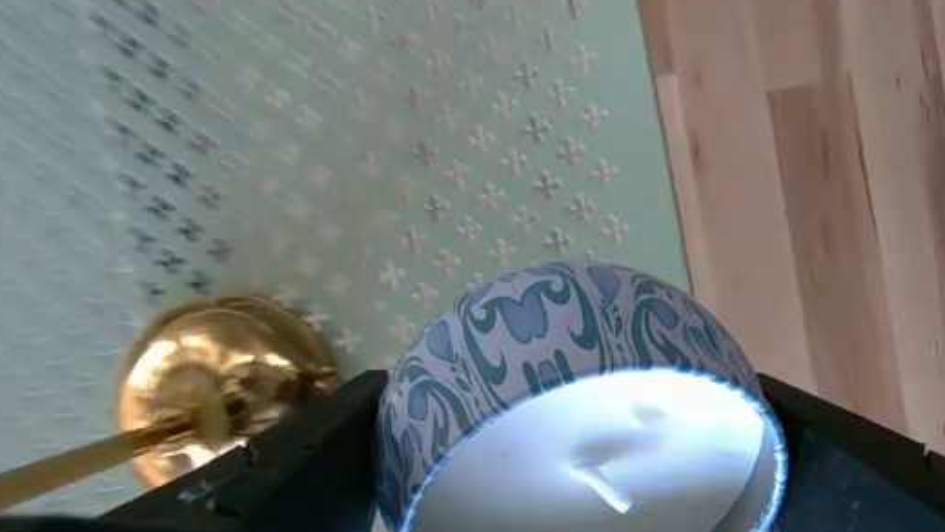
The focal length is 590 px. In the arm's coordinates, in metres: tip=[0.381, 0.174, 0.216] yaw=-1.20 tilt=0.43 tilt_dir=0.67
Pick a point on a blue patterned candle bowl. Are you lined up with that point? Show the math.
Blue patterned candle bowl: at (581, 450)
Spot straight below the gripper: (570, 412)
Gap right in the picture ≈ 0.003 m
Gap up in the picture ≈ -0.003 m
Picture right, in the arm's axes = (cos(yaw), sin(yaw)) = (cos(-1.20), sin(-1.20)) = (0.362, -0.932)
Picture up, in the arm's axes = (-sin(yaw), cos(yaw)) = (0.932, 0.362)
Move = gap right × picture right + gap up × picture up = 0.003 × (0.362, -0.932) + (-0.003) × (0.932, 0.362) = (-0.002, -0.004) m
New position = tip + move = (0.381, 0.174) + (-0.002, -0.004) = (0.379, 0.170) m
Distance to move = √((-0.002)² + (-0.004)²) = 0.004 m
Lined up (within 0.02 m)? 0.004 < 0.02, so yes
